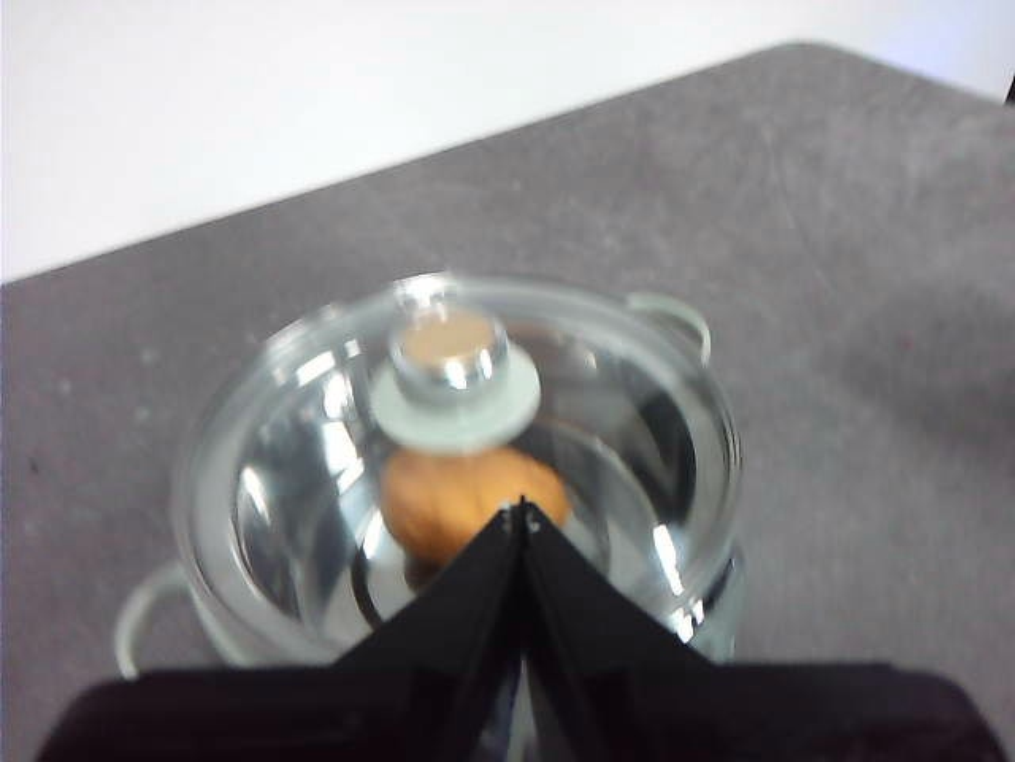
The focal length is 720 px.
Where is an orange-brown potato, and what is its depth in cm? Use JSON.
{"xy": [473, 497], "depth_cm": 34.6}
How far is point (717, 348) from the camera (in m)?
0.556
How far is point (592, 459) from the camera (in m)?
0.415
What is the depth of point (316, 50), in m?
0.704
